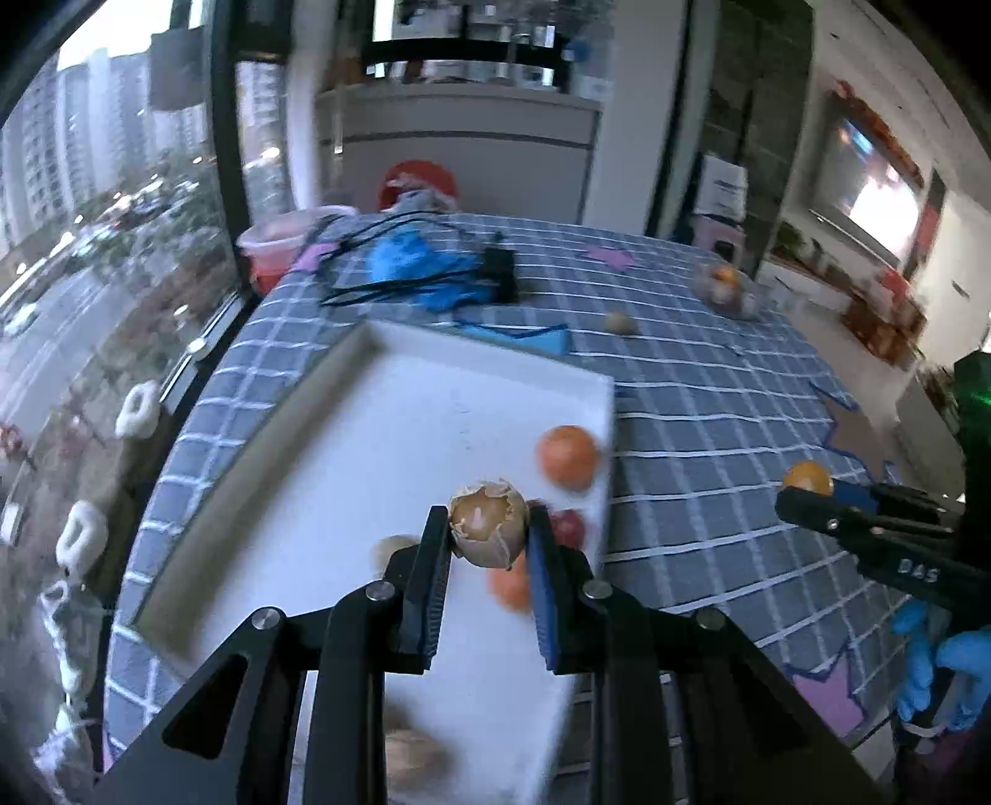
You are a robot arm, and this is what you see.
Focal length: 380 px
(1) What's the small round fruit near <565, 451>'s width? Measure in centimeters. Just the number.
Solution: 3.6
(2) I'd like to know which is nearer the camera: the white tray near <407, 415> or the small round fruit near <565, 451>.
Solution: small round fruit
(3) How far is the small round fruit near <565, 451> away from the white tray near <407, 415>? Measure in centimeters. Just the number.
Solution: 11.5
